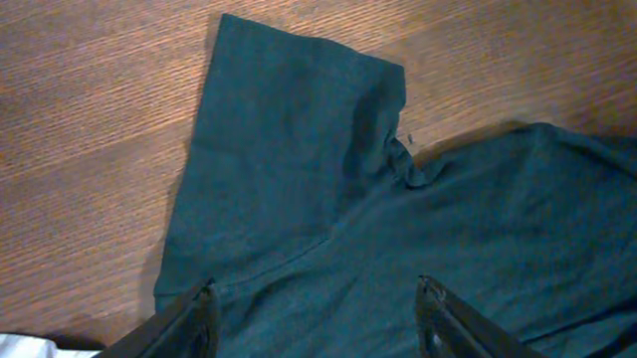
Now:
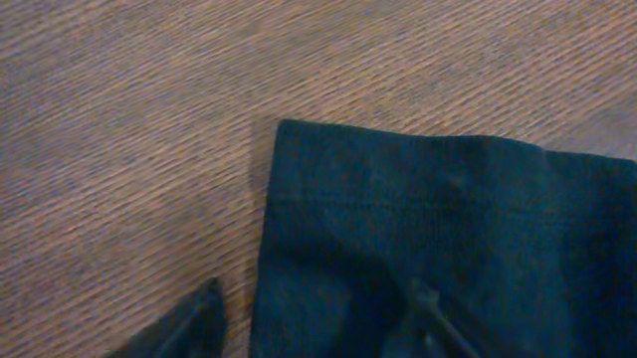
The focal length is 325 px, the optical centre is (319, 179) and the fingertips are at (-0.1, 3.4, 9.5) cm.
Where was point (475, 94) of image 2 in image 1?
[334, 18]
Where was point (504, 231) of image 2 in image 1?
[323, 85]
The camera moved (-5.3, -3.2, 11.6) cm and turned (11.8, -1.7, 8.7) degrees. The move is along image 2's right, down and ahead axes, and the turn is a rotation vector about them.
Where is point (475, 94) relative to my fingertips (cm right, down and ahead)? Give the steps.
Same point in image 1: (334, 18)
Lens distortion: small
With the camera's turn undone = (334, 18) rotated by (-11.8, 1.7, -8.7) degrees = (324, 93)
Parallax in x = 324 - 475 = -151 px
Pixels from centre = 324 - 319 = 5 px
Depth = (focal length * move right - pixels from centre * move ahead) / parallax = (325 * (-5.3) - 5 * 11.6) / (-151) = (-1722.5 - 58) / (-151) = -1780.5 / (-151) = 11.8 cm
Right of the camera = (x - centre x) * depth / focal length = (475 - 319) * 11.8 / 325 = 5.7 cm
Down from the camera = (y - centre y) * depth / focal length = (94 - 179) * 11.8 / 325 = -3.1 cm
From the fingertips = (right, down, depth) - fingertips = (5.7, -3.1, 11.8) - (-0.1, 3.4, 9.5) = (5.8, -6.5, 2.3) cm
Between the fingers? no
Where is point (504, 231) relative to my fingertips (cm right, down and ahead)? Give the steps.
Same point in image 1: (323, 85)
Lens distortion: small
With the camera's turn undone = (323, 85) rotated by (-11.8, 1.7, -8.7) degrees = (324, 154)
Parallax in x = 324 - 504 = -180 px
Pixels from centre = 324 - 319 = 5 px
Depth = (focal length * move right - pixels from centre * move ahead) / parallax = (325 * (-5.3) - 5 * 11.6) / (-180) = (-1722.5 - 58) / (-180) = -1780.5 / (-180) = 9.9 cm
Right of the camera = (x - centre x) * depth / focal length = (504 - 319) * 9.9 / 325 = 5.6 cm
Down from the camera = (y - centre y) * depth / focal length = (231 - 179) * 9.9 / 325 = 1.6 cm
From the fingertips = (right, down, depth) - fingertips = (5.6, 1.6, 9.9) - (-0.1, 3.4, 9.5) = (5.7, -1.8, 0.4) cm
Between the fingers? no
